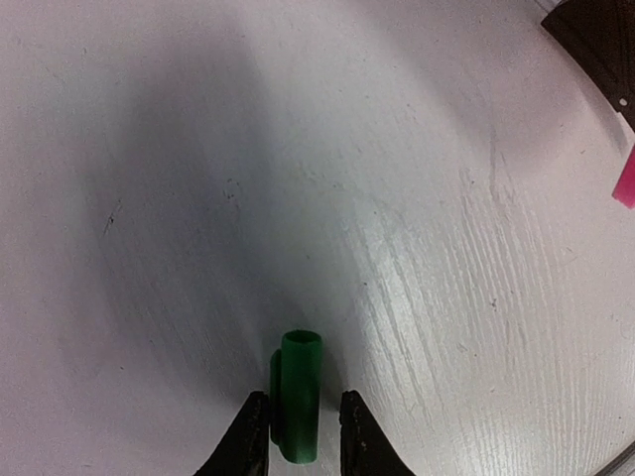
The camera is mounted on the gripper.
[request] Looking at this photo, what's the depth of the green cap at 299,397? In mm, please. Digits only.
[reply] 87
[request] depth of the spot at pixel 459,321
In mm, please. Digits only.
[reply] 96
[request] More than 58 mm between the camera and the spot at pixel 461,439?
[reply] yes
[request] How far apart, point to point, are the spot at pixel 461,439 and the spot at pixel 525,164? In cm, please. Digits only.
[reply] 10
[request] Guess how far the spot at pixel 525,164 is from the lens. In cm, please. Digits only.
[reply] 9
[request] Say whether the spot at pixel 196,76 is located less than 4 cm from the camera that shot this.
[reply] no
